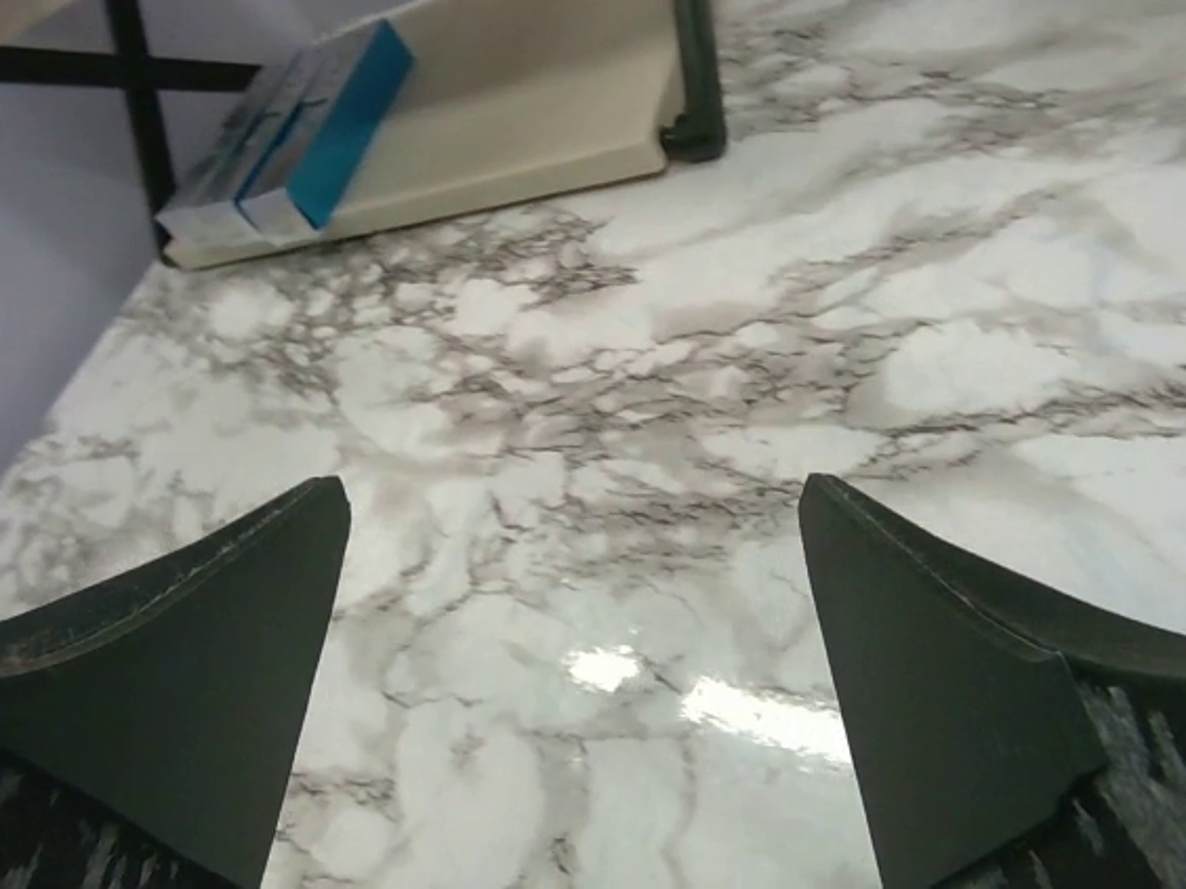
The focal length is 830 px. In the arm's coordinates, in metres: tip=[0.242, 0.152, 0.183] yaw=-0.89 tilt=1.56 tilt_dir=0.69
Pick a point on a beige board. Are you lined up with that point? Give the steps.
Beige board: pixel (543, 89)
Going straight down, the gripper lands at: (832, 742)
Offset right in the image: about -0.102 m
Offset up in the image: about 0.407 m
Image right, in the arm's axes = (cos(yaw), sin(yaw)) = (cos(-0.89), sin(-0.89)) = (0.629, -0.777)
Image up, in the arm's axes = (-sin(yaw), cos(yaw)) = (0.777, 0.629)
Move = offset right * image right + offset up * image up = -0.102 * (0.629, -0.777) + 0.407 * (0.777, 0.629) = (0.252, 0.335) m
New position = tip + move = (0.242, 0.152) + (0.252, 0.335) = (0.494, 0.487) m
Distance to move = sqrt(0.252^2 + 0.335^2) = 0.419 m
Lined up (within 0.02 m)? 0.419 >= 0.02, so no
